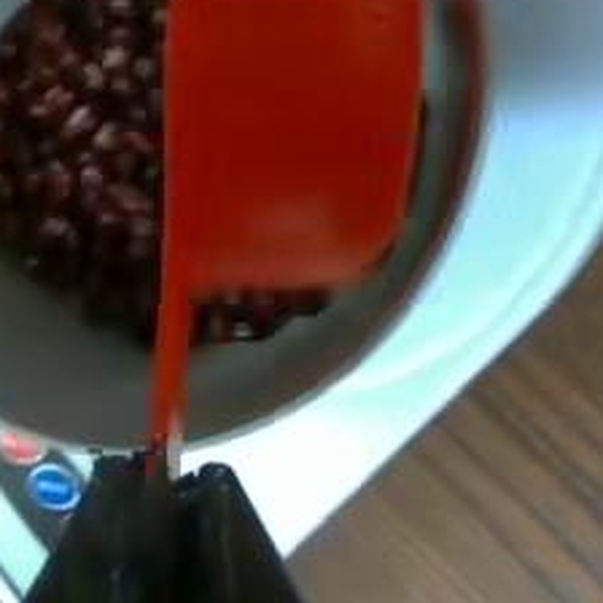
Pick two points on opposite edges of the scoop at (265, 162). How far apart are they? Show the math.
Real size ≈ 2.7 cm
Edges: (167, 158), (409, 170)
Size in pixels = sqrt((409 - 167)^2 + (170 - 158)^2) = 242 px
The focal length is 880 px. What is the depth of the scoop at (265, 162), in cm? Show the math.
Distance = focal length * real size / size in pixels = 880 * 2.7 / 242 = 9.8 cm
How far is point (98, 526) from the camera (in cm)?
7.6
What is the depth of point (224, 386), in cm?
15.3
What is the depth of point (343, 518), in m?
0.208
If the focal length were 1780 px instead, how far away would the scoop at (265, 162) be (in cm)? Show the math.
Distance = focal length * real size / size in pixels = 1780 * 2.7 / 242 = 19.9 cm
